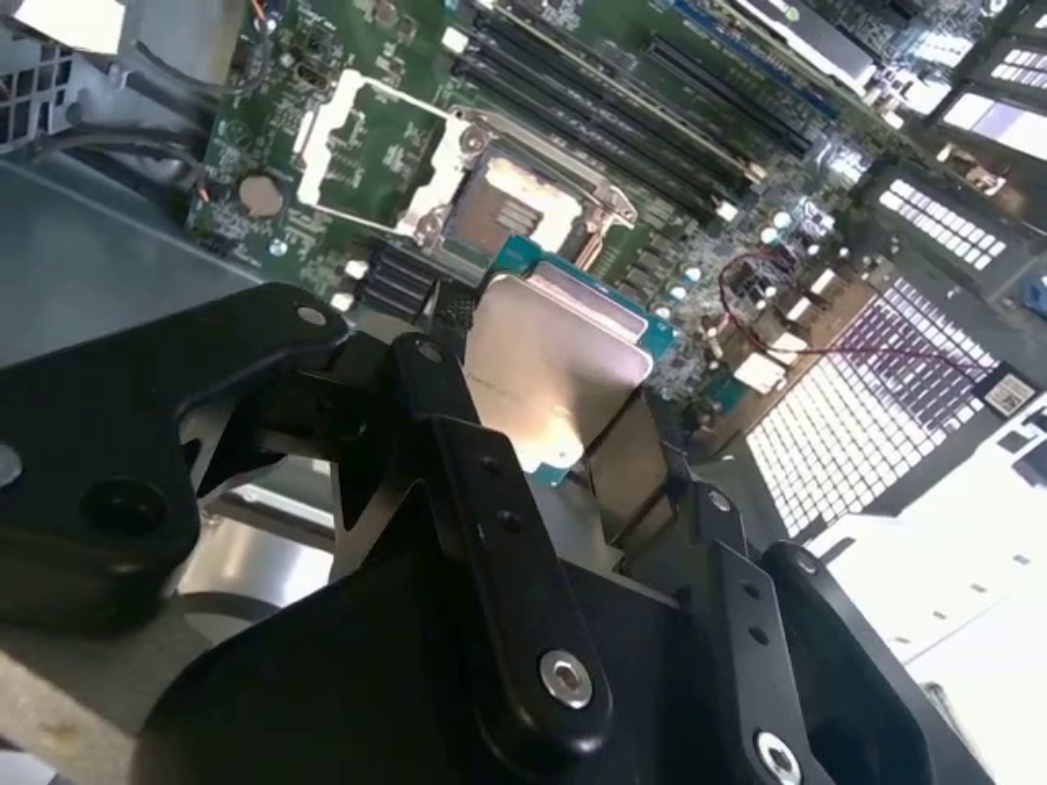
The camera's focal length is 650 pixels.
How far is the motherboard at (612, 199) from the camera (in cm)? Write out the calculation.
True span: about 32.0 cm
Edge pixels: (197, 199), (848, 199)
Span in pixels = 848 - 197 = 651 px
Distance from the camera = focal length * true span / span in pixels = 650 * 32.0 / 651 = 32.0 cm
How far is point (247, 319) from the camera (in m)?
0.094
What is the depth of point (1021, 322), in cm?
23.1
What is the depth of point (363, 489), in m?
0.104
